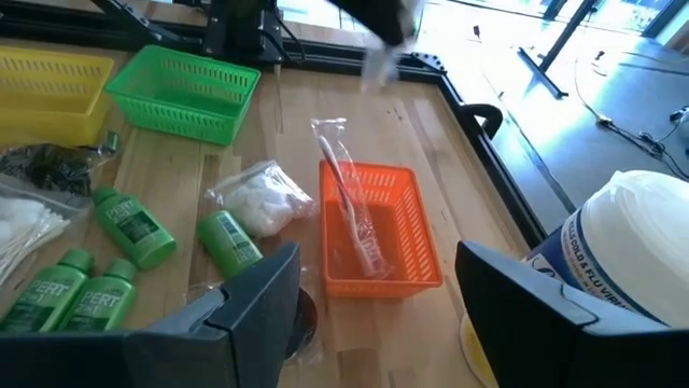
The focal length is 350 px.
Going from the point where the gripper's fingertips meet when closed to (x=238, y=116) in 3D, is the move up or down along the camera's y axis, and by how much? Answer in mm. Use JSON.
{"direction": "up", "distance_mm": 108}

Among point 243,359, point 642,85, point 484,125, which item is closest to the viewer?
point 243,359

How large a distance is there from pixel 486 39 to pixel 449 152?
3.133m

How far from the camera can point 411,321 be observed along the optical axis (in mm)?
347

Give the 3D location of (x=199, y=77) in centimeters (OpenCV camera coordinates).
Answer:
(-20.5, -15.8, 46.9)

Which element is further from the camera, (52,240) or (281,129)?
(281,129)

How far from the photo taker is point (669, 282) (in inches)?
6.96

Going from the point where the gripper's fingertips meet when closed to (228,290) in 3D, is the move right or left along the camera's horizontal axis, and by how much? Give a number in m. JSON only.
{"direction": "left", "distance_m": 0.036}

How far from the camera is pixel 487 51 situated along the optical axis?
304.8cm

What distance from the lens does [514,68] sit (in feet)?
9.666

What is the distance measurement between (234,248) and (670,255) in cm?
31.1

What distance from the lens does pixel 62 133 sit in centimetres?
36.4

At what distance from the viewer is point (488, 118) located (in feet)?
1.967

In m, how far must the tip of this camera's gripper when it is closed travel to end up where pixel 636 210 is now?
0.176

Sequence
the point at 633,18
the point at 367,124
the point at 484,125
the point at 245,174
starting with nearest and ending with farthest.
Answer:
the point at 245,174, the point at 367,124, the point at 484,125, the point at 633,18

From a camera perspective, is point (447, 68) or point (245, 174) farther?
point (447, 68)

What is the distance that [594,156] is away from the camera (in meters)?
2.271

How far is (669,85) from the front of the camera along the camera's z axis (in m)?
3.420

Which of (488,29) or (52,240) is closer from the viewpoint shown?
(52,240)

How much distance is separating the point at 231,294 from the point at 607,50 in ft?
15.747

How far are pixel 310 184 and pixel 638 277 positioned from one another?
0.327m

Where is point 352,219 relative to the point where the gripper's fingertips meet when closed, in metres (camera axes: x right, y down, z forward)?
(-0.009, 0.009, 0.260)

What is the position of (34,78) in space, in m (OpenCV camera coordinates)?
(-0.375, -0.136, 0.407)

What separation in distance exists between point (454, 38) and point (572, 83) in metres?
1.071

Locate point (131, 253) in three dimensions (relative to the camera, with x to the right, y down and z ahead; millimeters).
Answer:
(-195, 54, 307)

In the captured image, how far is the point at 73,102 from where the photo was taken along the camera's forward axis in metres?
0.426

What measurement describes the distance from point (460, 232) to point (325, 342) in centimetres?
22.2
